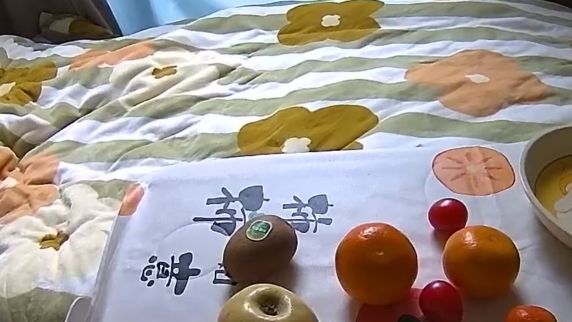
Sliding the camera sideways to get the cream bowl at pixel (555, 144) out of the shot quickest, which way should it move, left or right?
Left.
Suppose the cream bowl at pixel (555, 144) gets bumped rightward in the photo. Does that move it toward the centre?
No.
